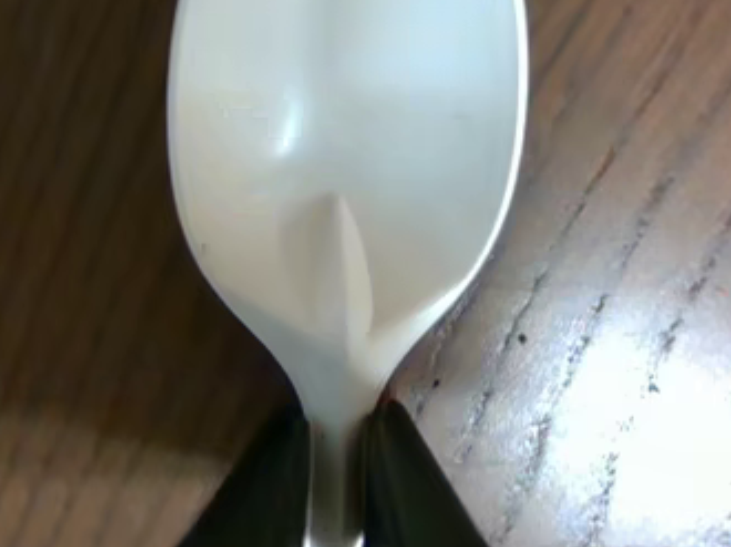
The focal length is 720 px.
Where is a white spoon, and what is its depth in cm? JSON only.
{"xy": [346, 85], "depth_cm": 8.1}
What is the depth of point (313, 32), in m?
0.080
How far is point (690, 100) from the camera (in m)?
0.082
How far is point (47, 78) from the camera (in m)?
0.085
